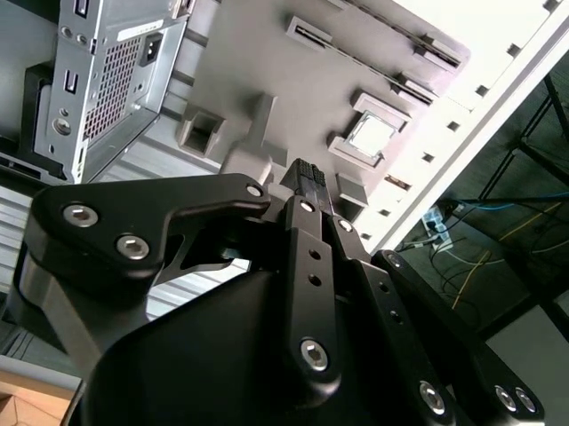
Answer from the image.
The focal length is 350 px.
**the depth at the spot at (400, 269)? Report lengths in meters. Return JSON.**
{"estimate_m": 0.119}

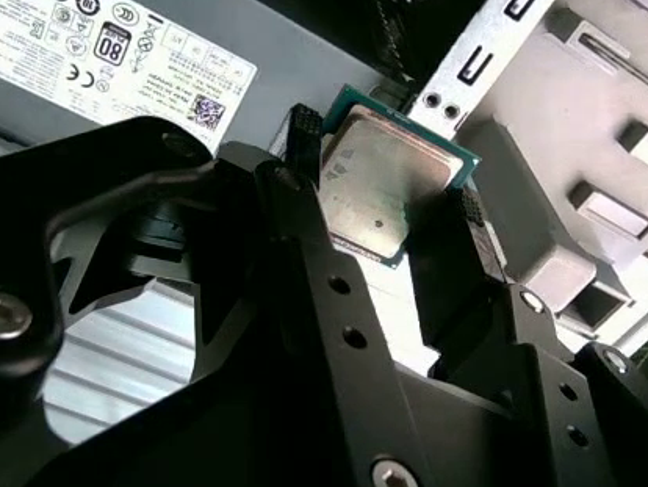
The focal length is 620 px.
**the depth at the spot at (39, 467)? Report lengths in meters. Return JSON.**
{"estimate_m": 0.063}

